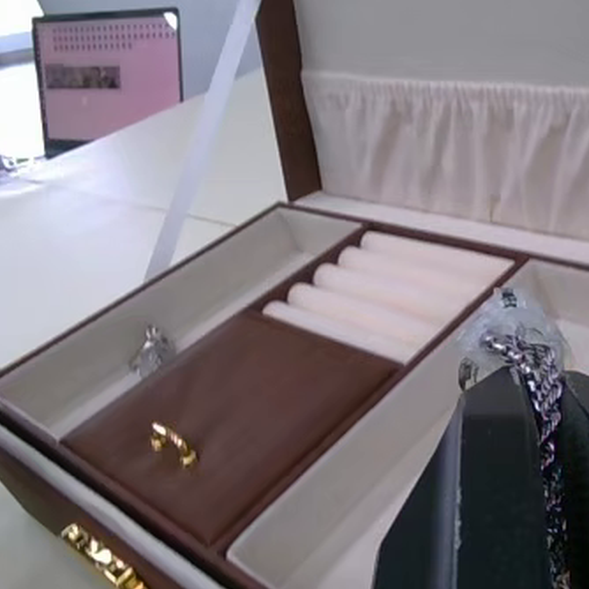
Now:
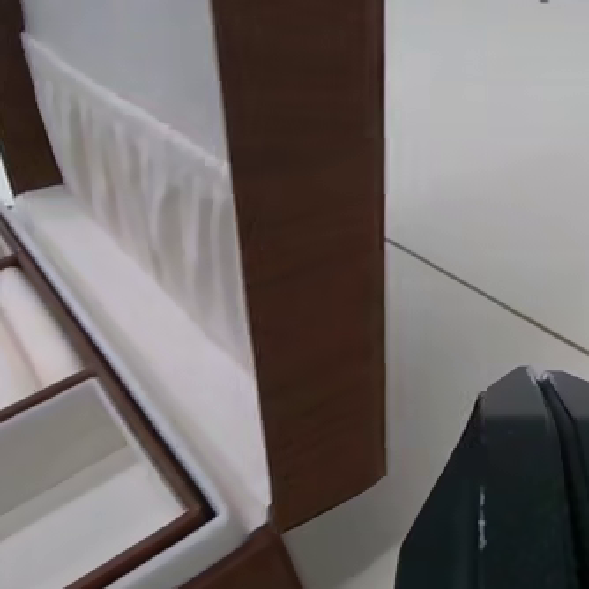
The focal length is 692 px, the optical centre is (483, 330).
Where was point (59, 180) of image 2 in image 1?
[319, 186]
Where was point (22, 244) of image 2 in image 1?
[359, 218]
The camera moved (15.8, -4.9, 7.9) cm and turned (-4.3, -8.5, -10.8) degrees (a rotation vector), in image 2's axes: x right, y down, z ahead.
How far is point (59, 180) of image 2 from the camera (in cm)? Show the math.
Same point in image 1: (319, 186)
Lens distortion: small
Corrected for the turn = (319, 186) rotated by (4.3, 8.5, 10.8) degrees = (456, 116)
Disparity in x = 456 - 59 = 397 px
Pixels from centre = 456 - 483 = -27 px
Depth = (focal length * move right - pixels from centre * move ahead) / disparity = (692 * 15.8 - (-27) * 7.9) / 397 = (10933.6 - (-213.3)) / 397 = 11146.9 / 397 = 28.1 cm
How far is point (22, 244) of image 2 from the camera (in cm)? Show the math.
Same point in image 1: (359, 218)
Lens distortion: too large to triangulate
Depth by eye ~ 23.3 cm
